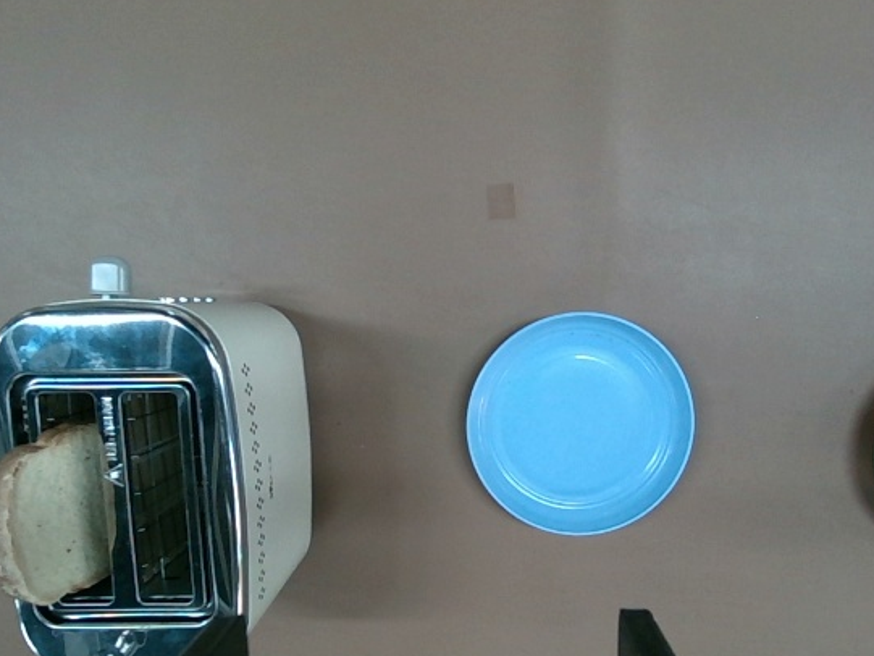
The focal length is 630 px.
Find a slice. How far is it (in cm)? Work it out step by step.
Position in the image: (46, 504)
Endpoints: (31, 444), (64, 594)
Size in pixels = √((64 - 31)² + (594 - 444)²) = 154 px
Actual size ≈ 9.6 cm
Distance = focal length × actual size / size in pixels = 630 × 9.6 / 154 = 39.3 cm
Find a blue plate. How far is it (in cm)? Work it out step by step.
Position in the image: (580, 407)
Endpoints: (467, 423), (693, 423)
Size in pixels = 693 - 467 = 226 px
Actual size ≈ 19.7 cm
Distance = focal length × actual size / size in pixels = 630 × 19.7 / 226 = 54.9 cm
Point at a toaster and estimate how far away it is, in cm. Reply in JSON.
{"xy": [189, 383], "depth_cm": 38.1}
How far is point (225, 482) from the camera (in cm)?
39.4
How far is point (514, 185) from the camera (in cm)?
53.7
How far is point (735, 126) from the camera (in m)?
0.529
